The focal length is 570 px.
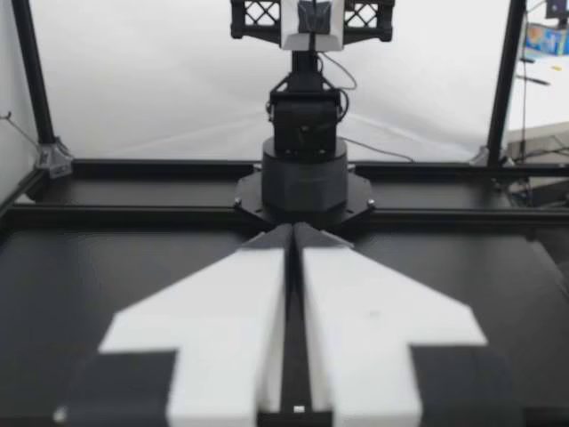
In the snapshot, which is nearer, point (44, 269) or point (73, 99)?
point (44, 269)

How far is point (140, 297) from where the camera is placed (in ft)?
2.10

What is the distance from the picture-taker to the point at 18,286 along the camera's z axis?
65.7 centimetres

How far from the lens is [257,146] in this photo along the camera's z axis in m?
1.08

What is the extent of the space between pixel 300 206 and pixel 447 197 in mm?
243

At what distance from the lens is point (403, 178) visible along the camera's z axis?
921 mm

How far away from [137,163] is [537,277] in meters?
0.63

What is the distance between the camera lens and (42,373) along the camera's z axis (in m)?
0.54

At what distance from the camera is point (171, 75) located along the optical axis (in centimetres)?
99.6

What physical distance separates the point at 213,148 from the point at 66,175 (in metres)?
0.27

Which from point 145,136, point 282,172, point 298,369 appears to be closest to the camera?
point 298,369

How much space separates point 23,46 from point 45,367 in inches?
21.29

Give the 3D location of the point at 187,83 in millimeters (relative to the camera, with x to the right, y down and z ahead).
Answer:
(-204, -227, 1009)

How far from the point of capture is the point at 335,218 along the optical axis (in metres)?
0.75

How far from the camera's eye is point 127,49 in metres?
0.96

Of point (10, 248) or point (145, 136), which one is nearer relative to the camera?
point (10, 248)

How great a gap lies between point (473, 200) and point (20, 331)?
2.050 ft

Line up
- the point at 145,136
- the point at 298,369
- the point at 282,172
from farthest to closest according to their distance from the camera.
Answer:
the point at 145,136 > the point at 282,172 > the point at 298,369

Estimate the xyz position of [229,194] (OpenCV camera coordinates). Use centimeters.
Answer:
(-11.0, -2.5, 86.7)

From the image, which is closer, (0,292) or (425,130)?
(0,292)

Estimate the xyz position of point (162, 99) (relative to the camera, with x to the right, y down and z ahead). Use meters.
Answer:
(-0.249, -0.199, 1.012)

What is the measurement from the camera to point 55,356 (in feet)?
1.82

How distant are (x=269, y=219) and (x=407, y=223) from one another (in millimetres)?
192
